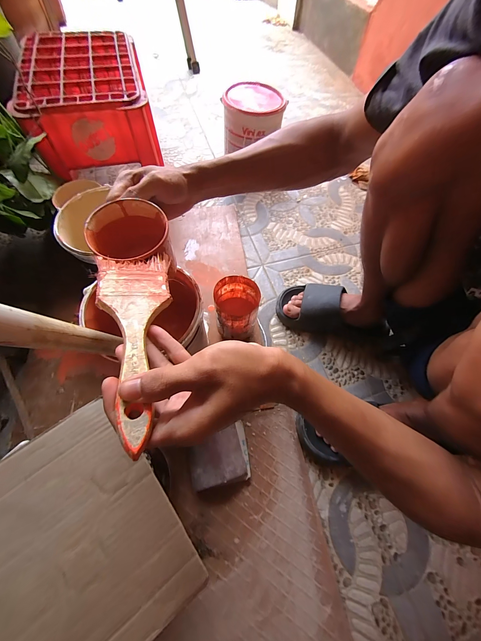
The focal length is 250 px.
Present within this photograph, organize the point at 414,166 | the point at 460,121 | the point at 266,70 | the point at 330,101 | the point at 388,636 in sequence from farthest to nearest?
1. the point at 266,70
2. the point at 330,101
3. the point at 388,636
4. the point at 414,166
5. the point at 460,121

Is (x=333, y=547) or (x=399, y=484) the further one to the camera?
(x=333, y=547)

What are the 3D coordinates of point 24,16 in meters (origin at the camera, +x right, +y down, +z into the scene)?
(-0.663, -0.936, 0.773)

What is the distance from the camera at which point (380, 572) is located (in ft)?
1.327

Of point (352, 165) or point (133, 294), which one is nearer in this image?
point (133, 294)

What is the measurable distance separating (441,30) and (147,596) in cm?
56.4

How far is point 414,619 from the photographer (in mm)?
382

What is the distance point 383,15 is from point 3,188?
148.1cm

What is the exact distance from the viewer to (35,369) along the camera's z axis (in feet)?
1.675

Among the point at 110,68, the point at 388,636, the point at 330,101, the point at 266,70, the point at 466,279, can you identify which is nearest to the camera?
the point at 466,279

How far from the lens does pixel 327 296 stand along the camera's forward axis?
0.533 m

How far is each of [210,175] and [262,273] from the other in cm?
34.3

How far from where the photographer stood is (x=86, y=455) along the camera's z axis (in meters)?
0.288

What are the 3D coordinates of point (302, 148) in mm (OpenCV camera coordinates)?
(89, -244, 351)

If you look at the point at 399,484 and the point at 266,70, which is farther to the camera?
the point at 266,70

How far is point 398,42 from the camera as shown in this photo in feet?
3.122

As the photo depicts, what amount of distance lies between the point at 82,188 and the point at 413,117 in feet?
2.060

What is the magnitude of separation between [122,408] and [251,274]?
21.53 inches

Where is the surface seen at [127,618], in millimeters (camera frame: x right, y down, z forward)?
(-104, 276, 233)

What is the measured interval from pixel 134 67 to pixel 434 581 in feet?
3.905

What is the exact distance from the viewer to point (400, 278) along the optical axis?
363mm

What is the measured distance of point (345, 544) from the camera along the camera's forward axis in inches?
16.59

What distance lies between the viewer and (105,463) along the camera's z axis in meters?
0.284
